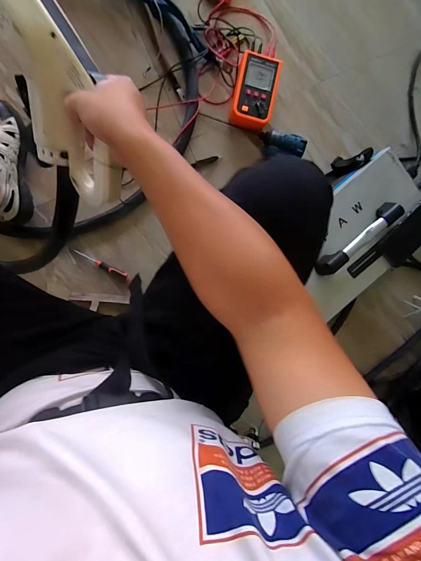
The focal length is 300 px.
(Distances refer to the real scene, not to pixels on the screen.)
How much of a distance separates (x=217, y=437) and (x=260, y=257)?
16.4 cm

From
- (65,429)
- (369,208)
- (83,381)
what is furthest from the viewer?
(369,208)

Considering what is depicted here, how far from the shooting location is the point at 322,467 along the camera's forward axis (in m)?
0.194

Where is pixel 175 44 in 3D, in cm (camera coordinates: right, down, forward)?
(-9.1, -60.9, 77.8)

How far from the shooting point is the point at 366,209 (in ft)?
2.385

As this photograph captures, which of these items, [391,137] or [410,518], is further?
[391,137]

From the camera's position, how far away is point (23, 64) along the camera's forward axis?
34.3cm

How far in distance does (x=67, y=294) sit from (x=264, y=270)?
70.9 centimetres

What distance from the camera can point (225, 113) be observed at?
833 mm

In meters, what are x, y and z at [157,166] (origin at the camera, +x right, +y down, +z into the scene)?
(-0.050, -0.108, 0.285)

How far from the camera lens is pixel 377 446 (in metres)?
0.189

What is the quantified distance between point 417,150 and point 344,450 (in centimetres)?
101.6

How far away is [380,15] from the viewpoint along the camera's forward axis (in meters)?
0.852

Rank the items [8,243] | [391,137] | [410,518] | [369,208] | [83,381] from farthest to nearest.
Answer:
[391,137], [8,243], [369,208], [83,381], [410,518]

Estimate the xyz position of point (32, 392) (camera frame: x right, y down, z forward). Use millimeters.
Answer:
(-199, 126, 337)

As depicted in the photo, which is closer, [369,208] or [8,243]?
[369,208]

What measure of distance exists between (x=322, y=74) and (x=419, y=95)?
302mm

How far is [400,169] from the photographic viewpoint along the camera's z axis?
2.451 ft

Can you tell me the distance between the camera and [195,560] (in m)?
0.184

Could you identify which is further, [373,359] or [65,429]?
[373,359]

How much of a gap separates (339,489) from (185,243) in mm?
216

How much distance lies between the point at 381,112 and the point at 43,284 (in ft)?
3.600

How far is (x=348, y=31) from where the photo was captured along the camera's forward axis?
85.4 cm
